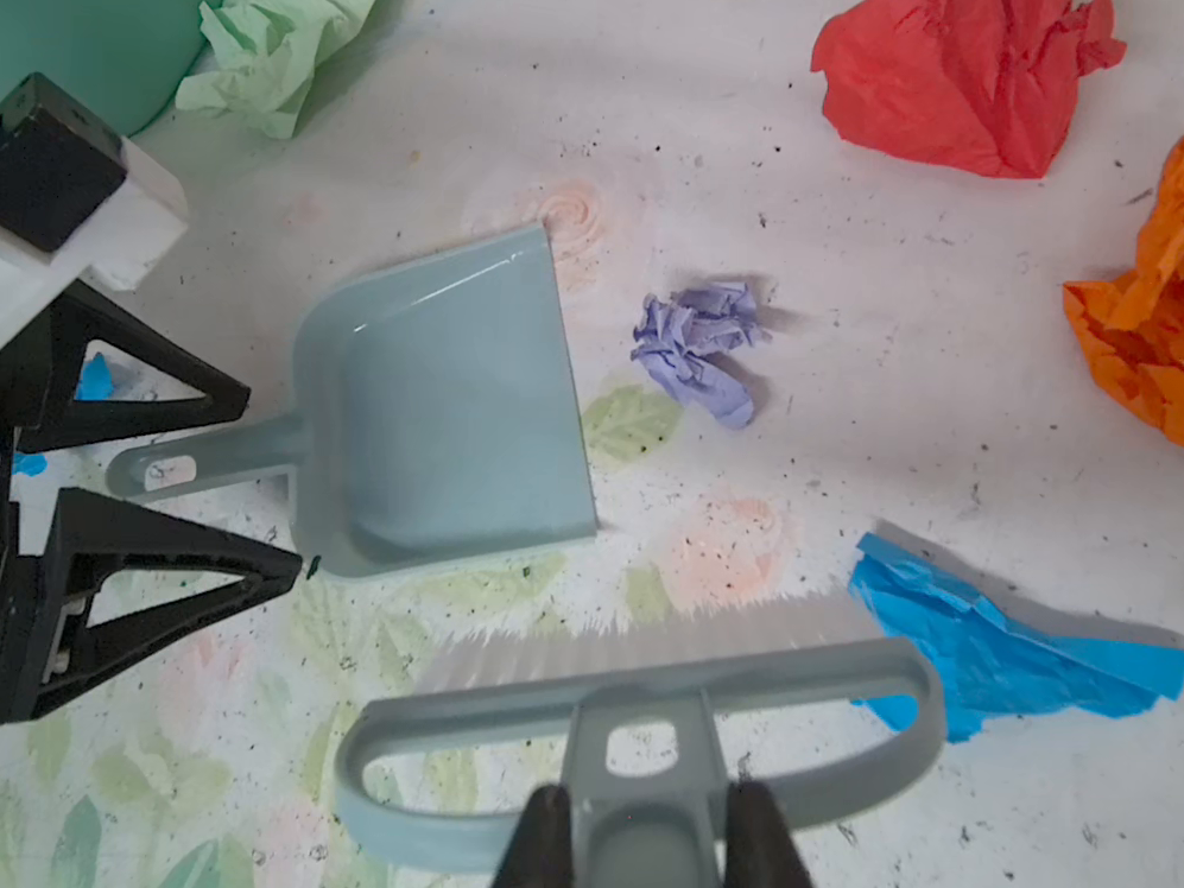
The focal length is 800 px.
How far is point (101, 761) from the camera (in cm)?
32.6
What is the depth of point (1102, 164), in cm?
29.1
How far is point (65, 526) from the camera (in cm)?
20.9
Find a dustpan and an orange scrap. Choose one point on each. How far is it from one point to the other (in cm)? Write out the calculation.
Dustpan: at (430, 438), depth ≈ 32.9 cm
Orange scrap: at (1183, 329), depth ≈ 25.0 cm
Difference in the image plane ≈ 26.1 cm
Depth difference = 32.9 − 25.0 = 7.9 cm
Distance = √(difference in the image plane² + depth difference²) = √(26.1² + 7.9²) = 27.3 cm
